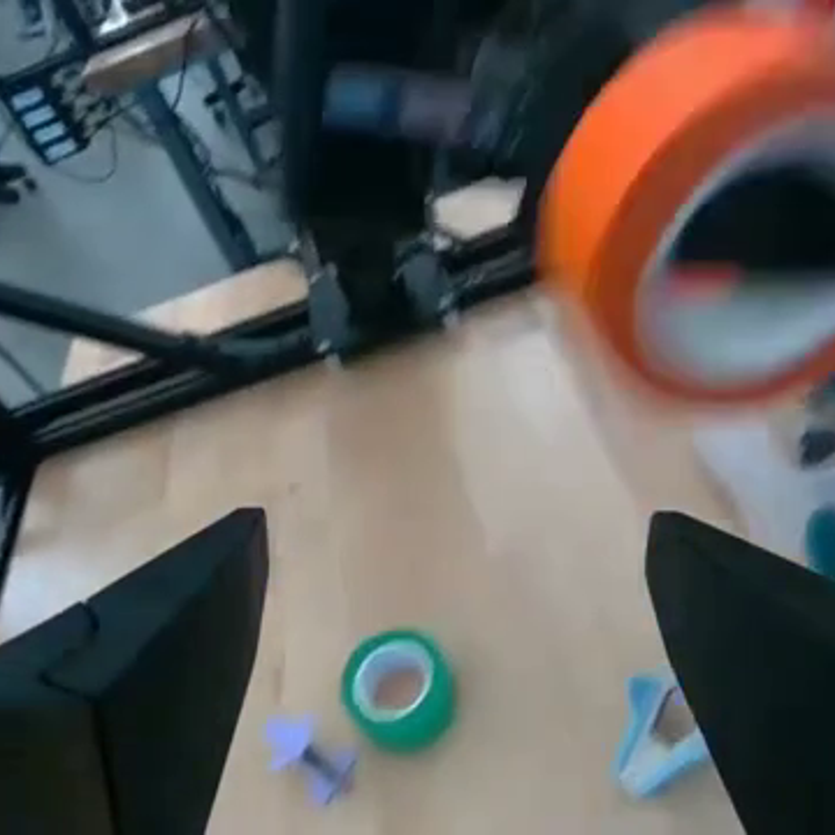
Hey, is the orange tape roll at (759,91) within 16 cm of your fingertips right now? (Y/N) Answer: Y
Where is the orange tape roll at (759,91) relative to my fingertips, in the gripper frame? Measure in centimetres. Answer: right 3.9 cm; up 6.1 cm; forward 1.6 cm
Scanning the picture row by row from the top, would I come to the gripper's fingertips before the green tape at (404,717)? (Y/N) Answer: Y
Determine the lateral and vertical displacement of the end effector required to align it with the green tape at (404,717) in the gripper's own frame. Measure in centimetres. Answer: left 0.6 cm; down 23.1 cm
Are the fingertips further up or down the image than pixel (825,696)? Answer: up
